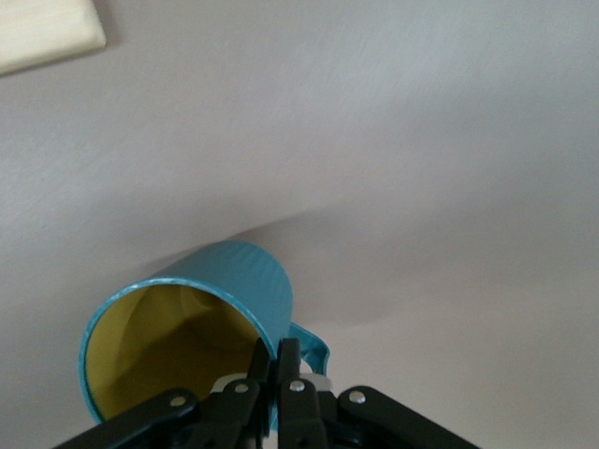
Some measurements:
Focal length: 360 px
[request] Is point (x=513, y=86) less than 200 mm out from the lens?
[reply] No.
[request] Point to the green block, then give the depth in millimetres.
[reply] Not found.
